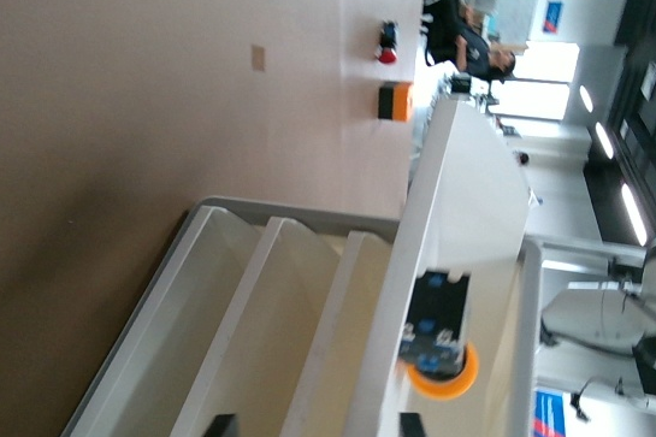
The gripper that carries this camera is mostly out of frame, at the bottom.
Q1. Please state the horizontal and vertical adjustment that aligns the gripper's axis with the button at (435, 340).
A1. 5.1 centimeters to the right; 1.8 centimeters up

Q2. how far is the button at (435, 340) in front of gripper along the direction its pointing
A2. 6.2 centimeters

